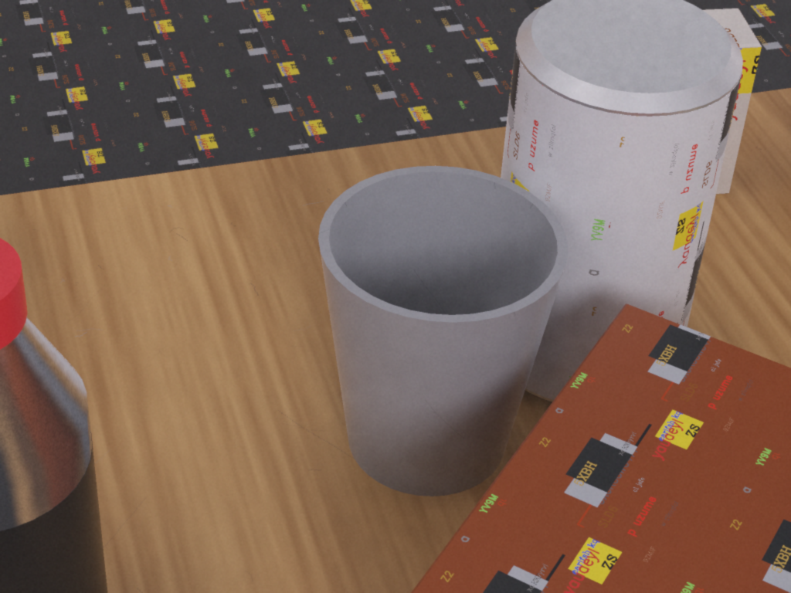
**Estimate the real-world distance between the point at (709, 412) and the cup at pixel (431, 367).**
77 mm.

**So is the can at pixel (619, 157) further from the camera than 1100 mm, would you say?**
Nope.

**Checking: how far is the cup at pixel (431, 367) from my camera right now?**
458 mm.

